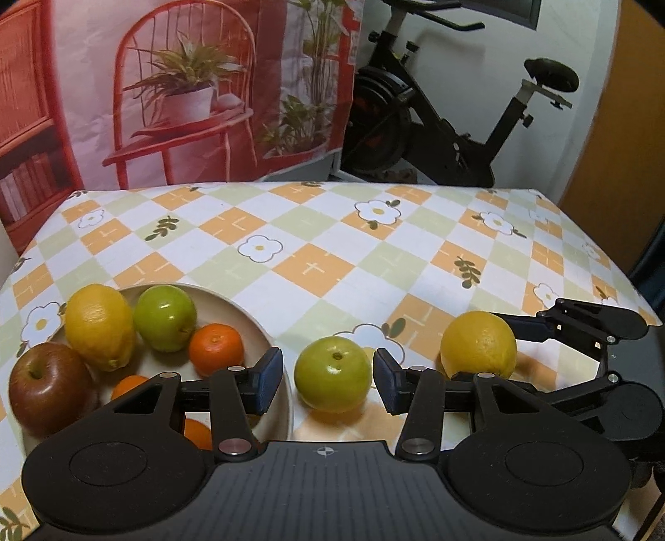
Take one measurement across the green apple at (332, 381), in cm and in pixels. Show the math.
Actual span ≈ 4.8 cm
Edge pixels: (332, 335), (332, 414)
Span in the image = 414 − 335 = 79 px
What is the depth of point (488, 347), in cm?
17.8
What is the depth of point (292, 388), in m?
0.201
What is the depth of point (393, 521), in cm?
3.9
